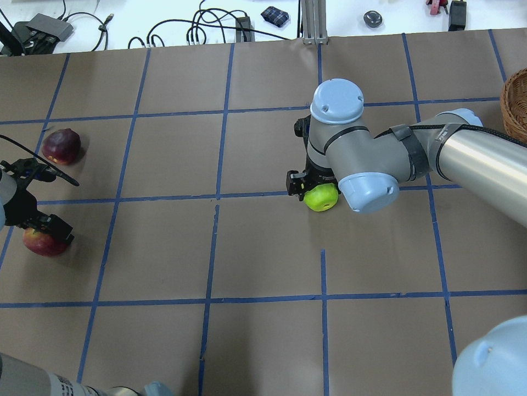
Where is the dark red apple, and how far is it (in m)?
(62, 146), 0.902 m
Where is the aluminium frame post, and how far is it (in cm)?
(313, 12), 97.3 cm
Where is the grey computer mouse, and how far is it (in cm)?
(373, 18), 119.5 cm
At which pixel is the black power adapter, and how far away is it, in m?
(458, 9), 1.179 m
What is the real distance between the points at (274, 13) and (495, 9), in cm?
69.6
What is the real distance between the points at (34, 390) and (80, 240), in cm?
56.5
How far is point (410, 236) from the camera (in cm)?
83.1
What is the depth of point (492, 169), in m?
0.42
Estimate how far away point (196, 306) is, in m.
0.80
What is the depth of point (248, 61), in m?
1.06
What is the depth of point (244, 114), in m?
0.99
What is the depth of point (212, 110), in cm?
100.0
